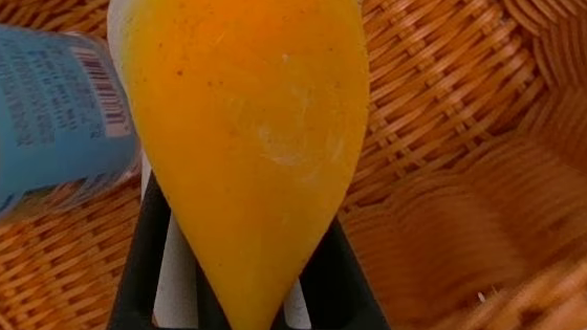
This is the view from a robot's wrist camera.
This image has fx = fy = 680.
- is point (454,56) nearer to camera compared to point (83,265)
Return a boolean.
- True
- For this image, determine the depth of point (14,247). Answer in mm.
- 271 millimetres.
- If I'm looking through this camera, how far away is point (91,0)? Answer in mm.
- 251 millimetres.
